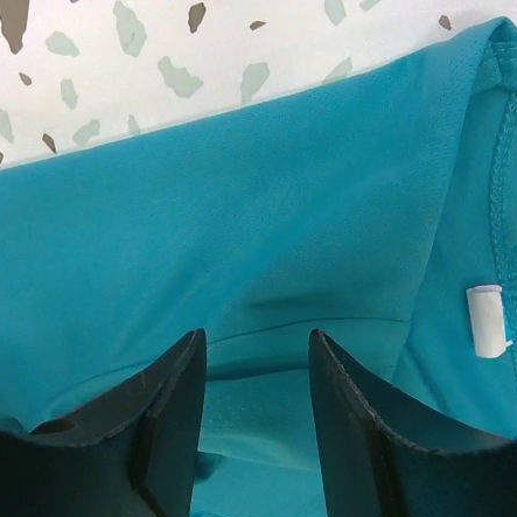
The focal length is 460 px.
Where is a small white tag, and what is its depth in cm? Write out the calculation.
Pixel: (486, 298)
Edges: (483, 286), (495, 358)
Apparent span = sqrt((495 - 483)^2 + (358 - 286)^2) = 73 px
Actual span ≈ 2.7 cm
Distance = focal length * actual span / apparent span = 460 * 2.7 / 73 = 17.0 cm
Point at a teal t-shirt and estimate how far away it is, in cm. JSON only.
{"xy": [342, 209], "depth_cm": 15.3}
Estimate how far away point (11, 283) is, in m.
0.211
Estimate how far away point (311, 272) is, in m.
0.159
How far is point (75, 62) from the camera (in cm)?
18.3
